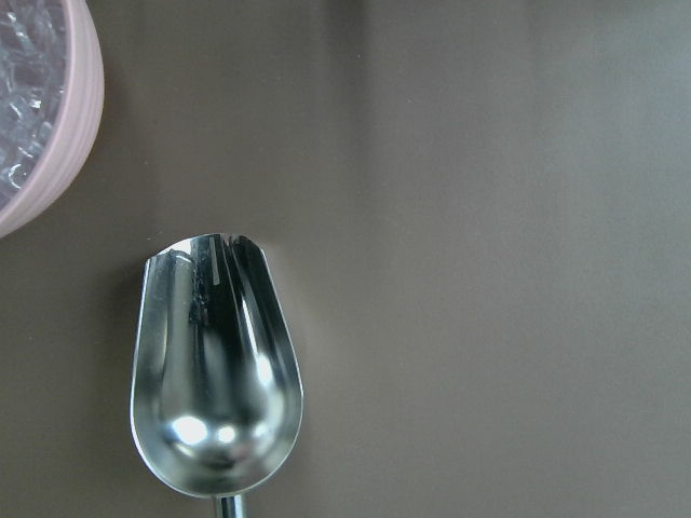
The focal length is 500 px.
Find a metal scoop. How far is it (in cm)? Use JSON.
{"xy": [217, 404], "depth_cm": 28.6}
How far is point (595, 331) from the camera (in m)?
0.31
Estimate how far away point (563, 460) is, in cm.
31.9
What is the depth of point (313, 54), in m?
0.31
